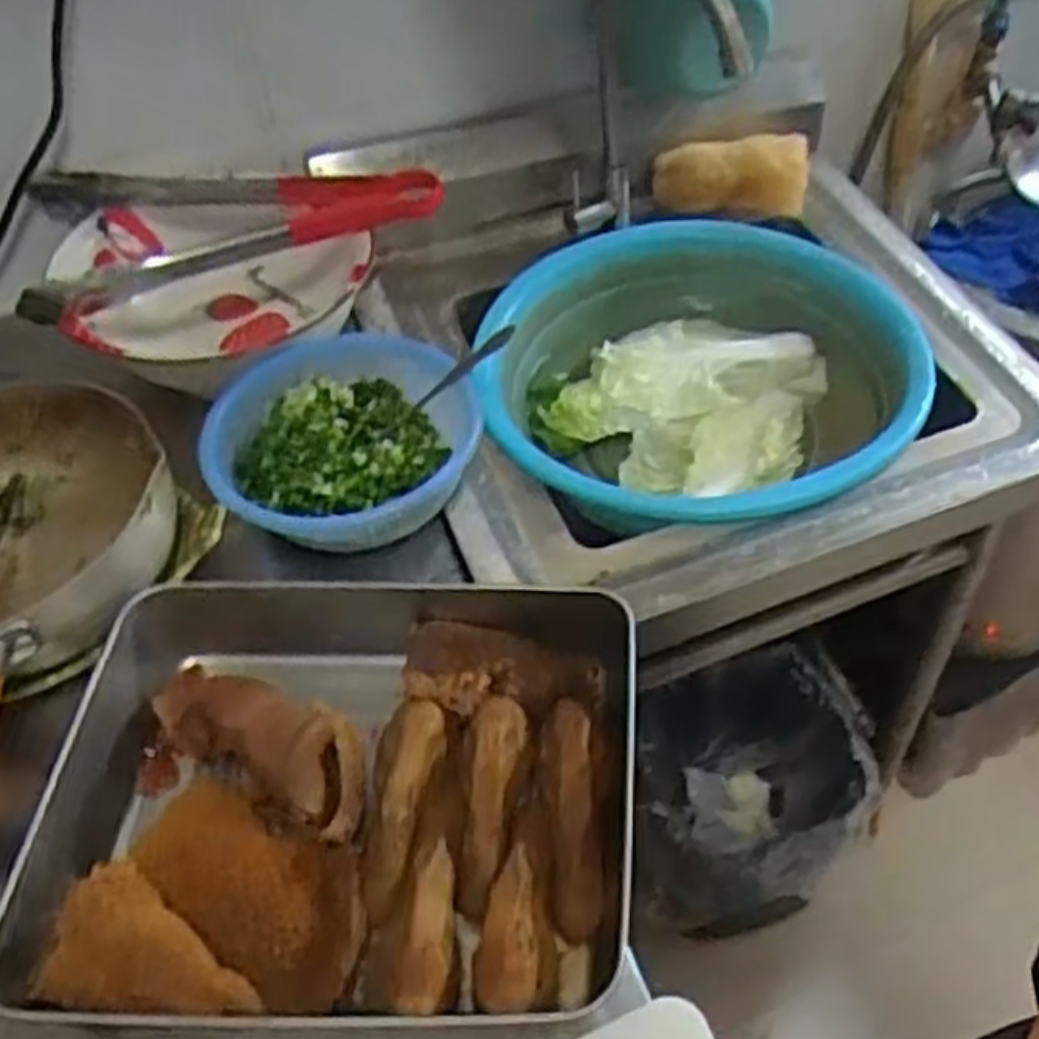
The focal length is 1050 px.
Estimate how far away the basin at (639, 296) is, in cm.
88.5
